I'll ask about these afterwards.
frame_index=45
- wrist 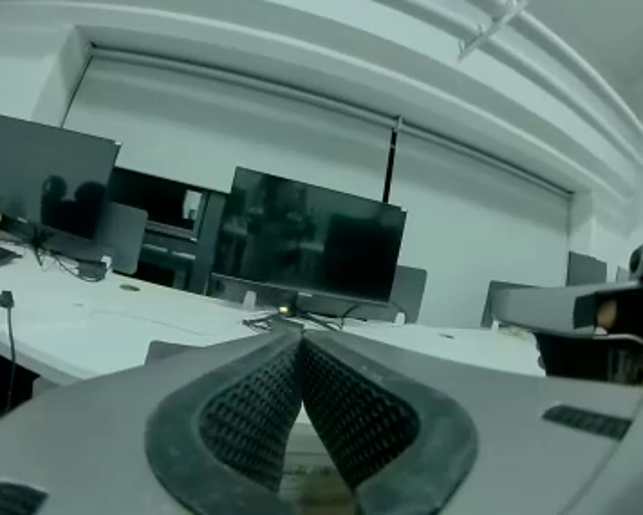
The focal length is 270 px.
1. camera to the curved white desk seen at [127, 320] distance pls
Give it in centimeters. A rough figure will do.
It's roughly 56cm from the lens.
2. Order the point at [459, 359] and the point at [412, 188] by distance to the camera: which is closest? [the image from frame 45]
The point at [459, 359] is in front.
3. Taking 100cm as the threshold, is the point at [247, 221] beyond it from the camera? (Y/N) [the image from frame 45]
N
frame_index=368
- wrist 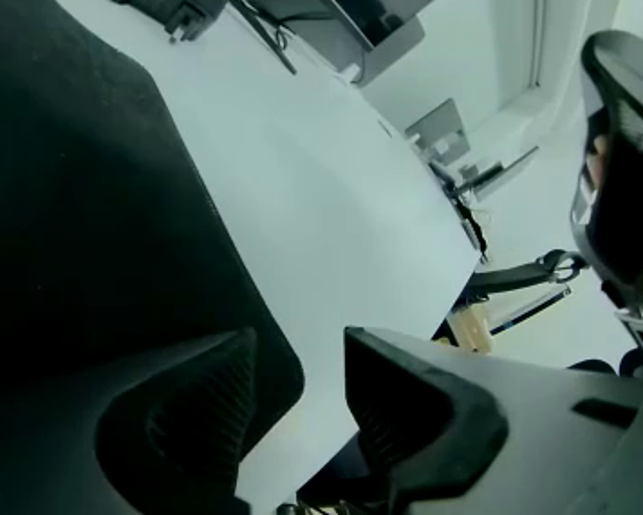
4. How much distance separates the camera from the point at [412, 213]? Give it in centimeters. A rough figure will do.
Roughly 49cm.
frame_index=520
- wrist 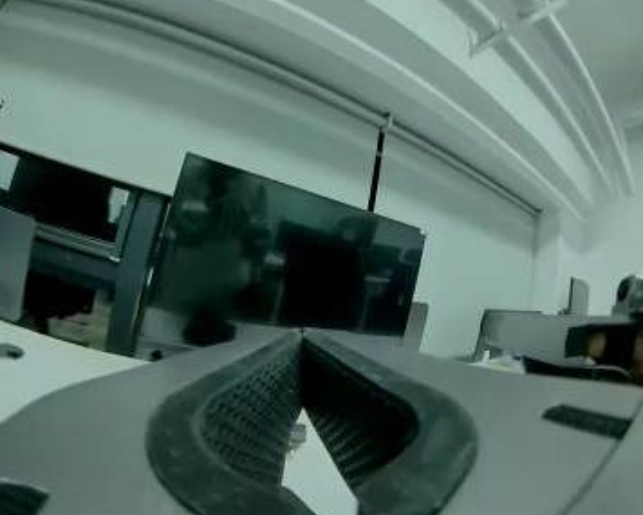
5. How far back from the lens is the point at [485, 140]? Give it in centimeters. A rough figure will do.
About 122cm.
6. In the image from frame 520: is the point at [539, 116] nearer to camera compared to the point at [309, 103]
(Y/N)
N
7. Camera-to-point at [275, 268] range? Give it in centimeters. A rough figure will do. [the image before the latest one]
16cm from the camera.
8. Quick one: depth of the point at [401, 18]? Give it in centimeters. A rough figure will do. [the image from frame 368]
Roughly 35cm.
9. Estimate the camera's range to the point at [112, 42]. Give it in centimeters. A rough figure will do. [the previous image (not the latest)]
The depth is 11cm.
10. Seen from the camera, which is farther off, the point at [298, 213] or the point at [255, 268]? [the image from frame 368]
The point at [298, 213] is further.
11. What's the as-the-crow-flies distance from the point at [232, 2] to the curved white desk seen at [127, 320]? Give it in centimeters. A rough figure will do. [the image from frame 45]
roughly 127cm
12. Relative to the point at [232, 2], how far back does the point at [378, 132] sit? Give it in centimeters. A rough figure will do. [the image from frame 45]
Roughly 53cm farther from the camera.
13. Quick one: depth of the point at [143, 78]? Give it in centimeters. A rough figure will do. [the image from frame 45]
About 97cm.
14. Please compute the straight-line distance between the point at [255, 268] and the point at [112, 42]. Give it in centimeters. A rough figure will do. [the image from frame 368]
About 17cm apart.
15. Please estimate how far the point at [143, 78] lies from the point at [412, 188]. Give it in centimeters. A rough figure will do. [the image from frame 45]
About 152cm, straight-line.
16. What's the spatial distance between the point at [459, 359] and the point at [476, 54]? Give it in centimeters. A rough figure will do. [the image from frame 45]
Around 142cm.
